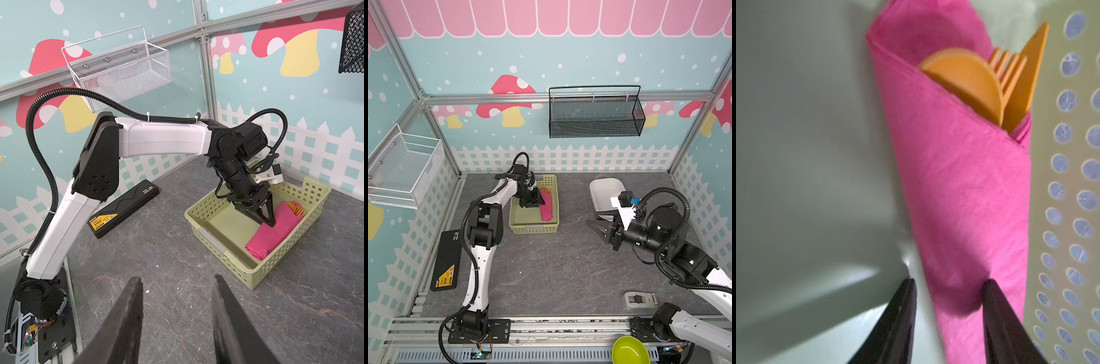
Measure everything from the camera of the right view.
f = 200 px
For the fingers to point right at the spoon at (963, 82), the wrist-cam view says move up.
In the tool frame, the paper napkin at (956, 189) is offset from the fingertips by 4 mm to the right, 50 mm up and 3 mm forward.
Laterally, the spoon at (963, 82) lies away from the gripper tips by 6 mm to the right.
